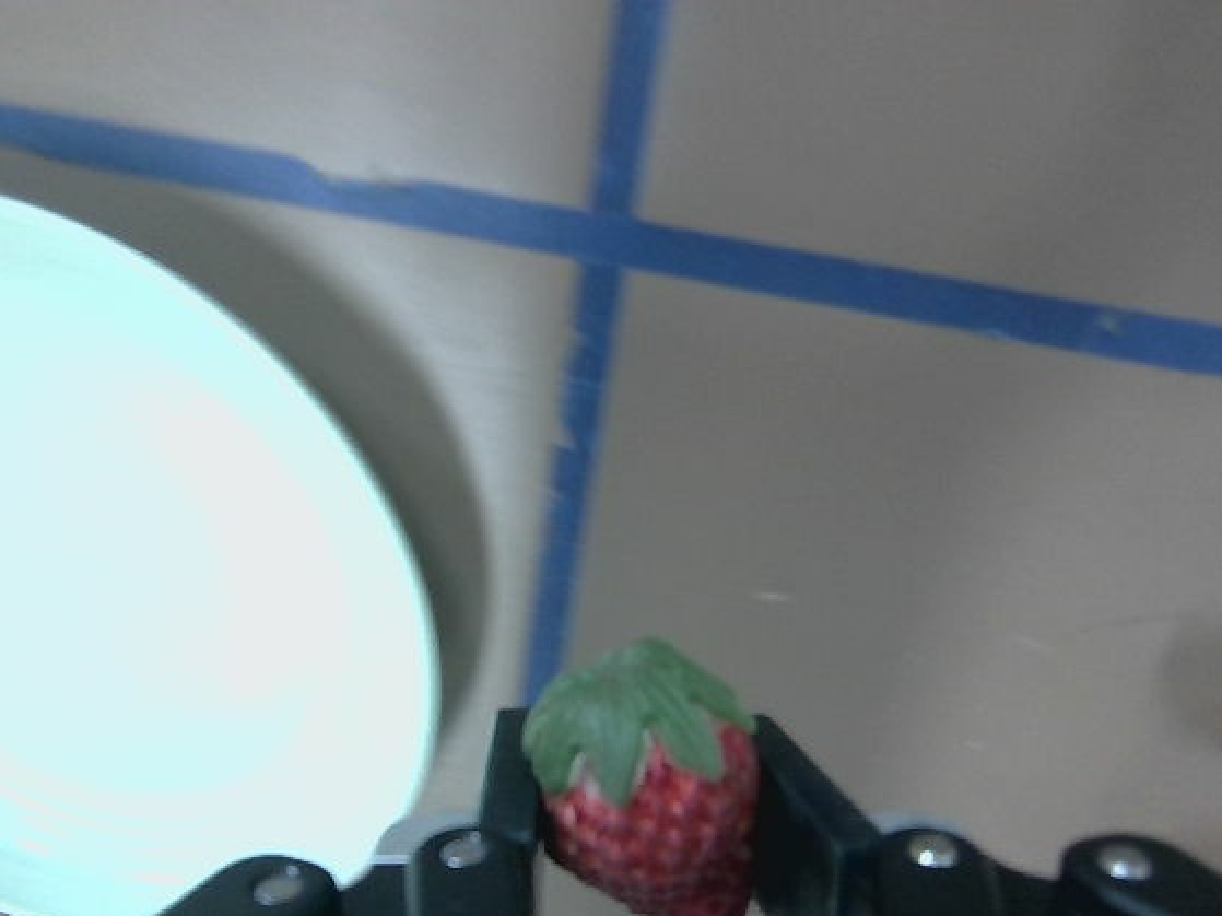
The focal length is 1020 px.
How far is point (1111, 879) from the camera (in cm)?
10.2
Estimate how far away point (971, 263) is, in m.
0.200
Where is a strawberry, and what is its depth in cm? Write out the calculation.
Position in the image: (635, 742)
Edges: (640, 641), (640, 912)
Span in the image = 912 - 641 = 271 px
Actual span ≈ 3.5 cm
Distance = focal length * actual span / span in the image = 1020 * 3.5 / 271 = 13.2 cm
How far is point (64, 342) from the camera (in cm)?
22.7
